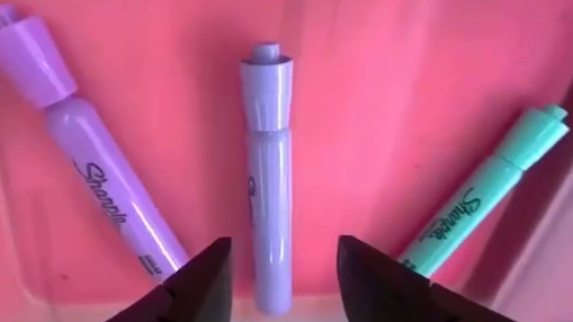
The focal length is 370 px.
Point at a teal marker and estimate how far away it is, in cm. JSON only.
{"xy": [538, 130], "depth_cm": 15.0}
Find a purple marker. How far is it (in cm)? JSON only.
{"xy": [266, 69], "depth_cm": 12.0}
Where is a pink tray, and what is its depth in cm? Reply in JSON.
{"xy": [426, 60], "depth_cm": 14.3}
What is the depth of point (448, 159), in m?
0.17
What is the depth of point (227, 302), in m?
0.10
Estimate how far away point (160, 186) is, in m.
0.15
